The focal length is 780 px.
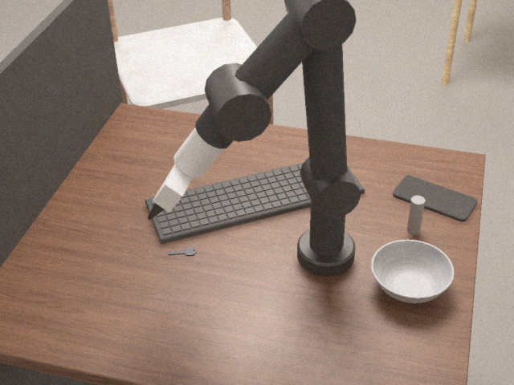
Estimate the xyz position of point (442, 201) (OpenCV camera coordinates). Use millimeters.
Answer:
(376, 19, 1588)

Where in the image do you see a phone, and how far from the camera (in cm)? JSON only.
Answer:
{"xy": [436, 197], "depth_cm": 159.7}

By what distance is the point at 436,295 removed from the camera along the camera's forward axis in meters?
1.344

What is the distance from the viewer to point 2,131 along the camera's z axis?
1.408m

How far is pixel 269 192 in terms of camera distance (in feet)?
5.266

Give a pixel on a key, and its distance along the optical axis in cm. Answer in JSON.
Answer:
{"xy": [186, 252], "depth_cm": 149.5}

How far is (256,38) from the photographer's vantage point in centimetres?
342.5

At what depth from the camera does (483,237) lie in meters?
2.425

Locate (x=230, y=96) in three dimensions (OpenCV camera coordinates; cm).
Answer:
(-3.8, -13.6, 111.0)

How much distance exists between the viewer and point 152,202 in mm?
1588

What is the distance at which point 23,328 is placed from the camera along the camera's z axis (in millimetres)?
1360

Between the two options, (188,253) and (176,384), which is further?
(188,253)

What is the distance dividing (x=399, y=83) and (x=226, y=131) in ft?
6.890

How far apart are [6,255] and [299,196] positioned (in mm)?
584

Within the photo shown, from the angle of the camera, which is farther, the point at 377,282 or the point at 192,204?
the point at 192,204

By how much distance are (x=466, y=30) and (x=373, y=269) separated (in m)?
2.228

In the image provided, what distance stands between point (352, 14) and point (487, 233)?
1500 mm

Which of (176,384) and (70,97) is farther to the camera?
(70,97)

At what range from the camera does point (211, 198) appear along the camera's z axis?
159.4cm
